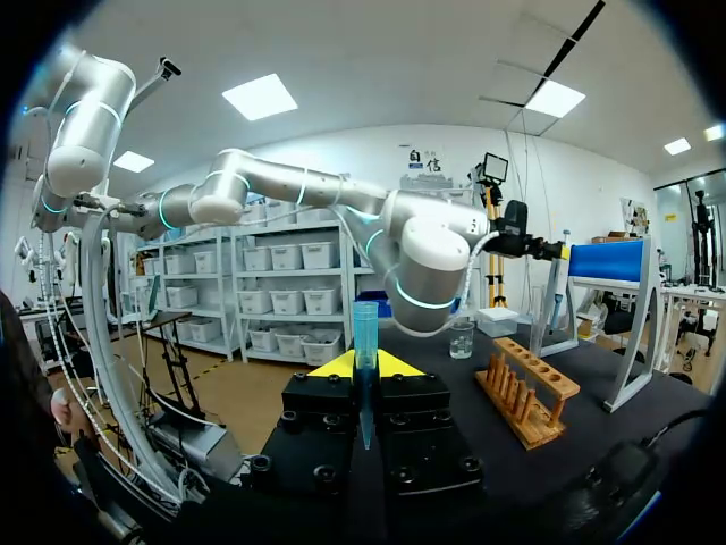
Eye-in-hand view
Operator: Which is at a greater distance from the camera, the surface at [548, 302] or the surface at [288, 298]?
Robot: The surface at [288, 298].
Operator: How far are the surface at [548, 302] and the surface at [419, 109] from each other? No need to be exact.
Robot: 251 centimeters.
Operator: how far the surface at [326, 309] from the surface at [556, 172]
No need to be exact.
Robot: 338 centimeters.
Operator: camera to the surface at [419, 109] distance pls
No need to be exact.
Robot: 219 centimeters.
Operator: What's the camera depth reading for the surface at [250, 367]? No need to be exact.
Robot: 203 centimeters.
Operator: The surface at [289, 302] — depth? No need to be exact.
Robot: 210 centimeters.
Operator: What distance is there between the surface at [288, 298] and the surface at [289, 302]? No need to be exact.
Robot: 4 centimeters.
